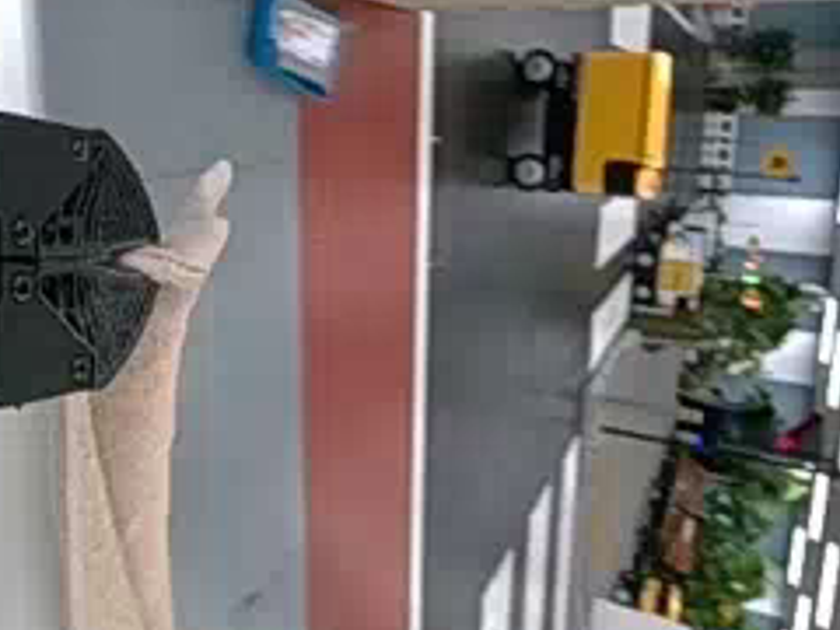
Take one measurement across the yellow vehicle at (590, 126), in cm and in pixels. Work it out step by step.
True size ≈ 67.9 cm
Edge pixels: (586, 190), (596, 54)
Apparent size = √((596 - 586)² + (190 - 54)²) = 136 px
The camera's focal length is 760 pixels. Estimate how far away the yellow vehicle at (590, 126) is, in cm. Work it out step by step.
Depth = focal length × true size / apparent size = 760 × 67.9 / 136 = 379.4 cm
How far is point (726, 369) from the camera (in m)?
8.430
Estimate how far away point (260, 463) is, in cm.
216.4
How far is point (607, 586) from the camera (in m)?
8.479
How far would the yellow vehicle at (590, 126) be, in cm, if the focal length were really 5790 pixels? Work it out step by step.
Depth = focal length × true size / apparent size = 5790 × 67.9 / 136 = 2890.7 cm
